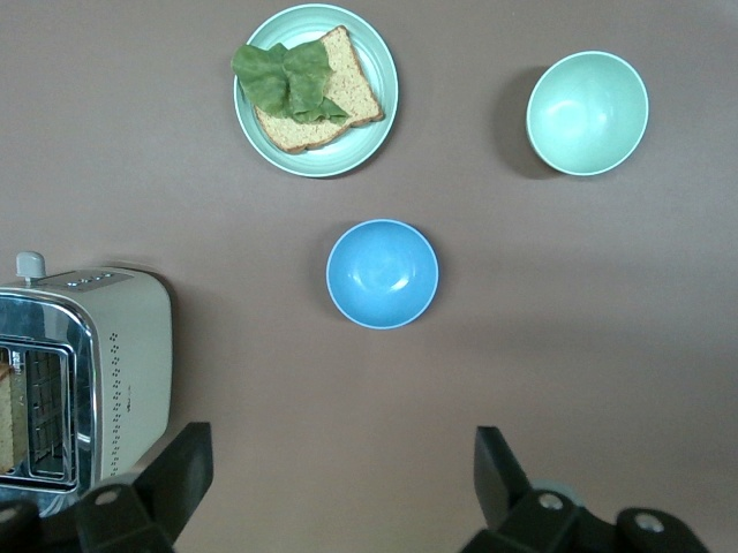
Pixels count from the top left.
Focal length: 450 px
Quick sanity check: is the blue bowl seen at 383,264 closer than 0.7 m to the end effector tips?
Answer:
yes
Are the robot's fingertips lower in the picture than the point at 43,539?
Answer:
no
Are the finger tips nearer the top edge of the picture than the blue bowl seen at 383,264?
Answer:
no
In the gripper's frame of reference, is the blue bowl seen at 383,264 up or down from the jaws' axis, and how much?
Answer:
0.047 m up
